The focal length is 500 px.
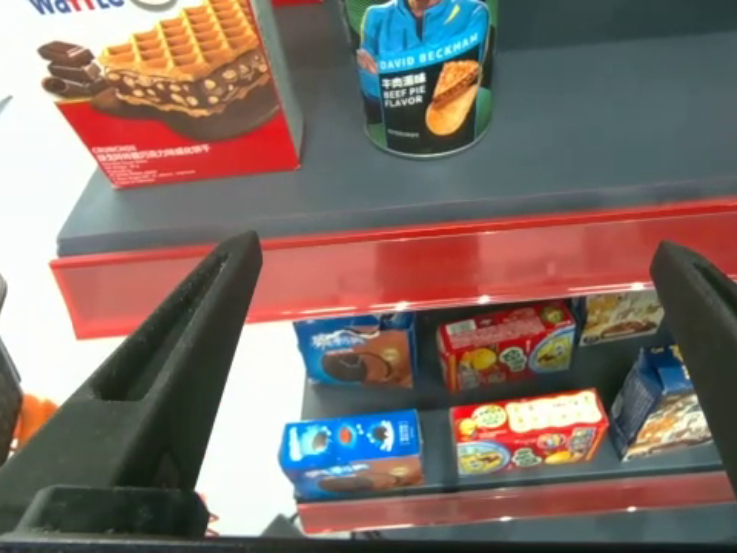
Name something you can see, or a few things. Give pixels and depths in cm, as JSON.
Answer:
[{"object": "wafer box", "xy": [172, 77], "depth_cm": 20.9}, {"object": "green can", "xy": [419, 77], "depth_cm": 21.2}]

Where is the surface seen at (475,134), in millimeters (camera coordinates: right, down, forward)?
(52, -69, 240)

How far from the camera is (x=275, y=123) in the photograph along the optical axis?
22.7 centimetres

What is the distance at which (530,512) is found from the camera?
0.533 m

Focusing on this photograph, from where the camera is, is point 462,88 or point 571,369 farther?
point 571,369

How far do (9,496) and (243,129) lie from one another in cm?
18.7

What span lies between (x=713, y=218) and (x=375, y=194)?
148 mm

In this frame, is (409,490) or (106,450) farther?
(409,490)

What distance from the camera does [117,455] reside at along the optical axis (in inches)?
2.85

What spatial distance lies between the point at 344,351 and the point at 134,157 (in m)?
0.387

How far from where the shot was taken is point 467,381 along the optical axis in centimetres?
59.1

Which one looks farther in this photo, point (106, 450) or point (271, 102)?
point (271, 102)

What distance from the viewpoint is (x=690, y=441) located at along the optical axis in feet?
1.609

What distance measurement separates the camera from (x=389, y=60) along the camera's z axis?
20.7 cm

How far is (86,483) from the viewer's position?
0.224 ft

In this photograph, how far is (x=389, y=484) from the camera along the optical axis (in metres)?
0.516

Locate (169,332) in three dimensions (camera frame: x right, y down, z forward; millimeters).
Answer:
(-37, 11, 98)

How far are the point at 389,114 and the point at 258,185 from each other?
70 millimetres
